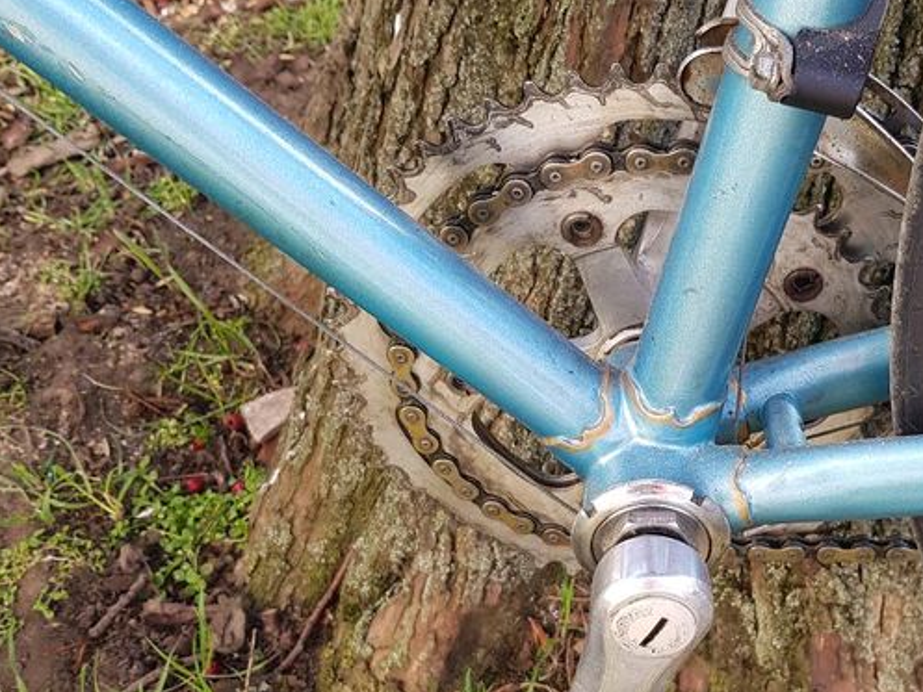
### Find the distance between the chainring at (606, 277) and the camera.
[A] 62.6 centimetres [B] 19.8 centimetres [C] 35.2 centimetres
[A]

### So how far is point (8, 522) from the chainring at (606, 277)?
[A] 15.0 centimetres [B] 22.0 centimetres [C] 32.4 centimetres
[C]

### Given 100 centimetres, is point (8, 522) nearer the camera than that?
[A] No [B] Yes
[B]

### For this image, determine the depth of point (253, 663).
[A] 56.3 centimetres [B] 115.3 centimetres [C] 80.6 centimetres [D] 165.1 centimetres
[C]

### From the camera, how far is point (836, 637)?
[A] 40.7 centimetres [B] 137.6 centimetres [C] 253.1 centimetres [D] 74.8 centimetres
[D]

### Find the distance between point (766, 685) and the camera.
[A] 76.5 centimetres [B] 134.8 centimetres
[A]

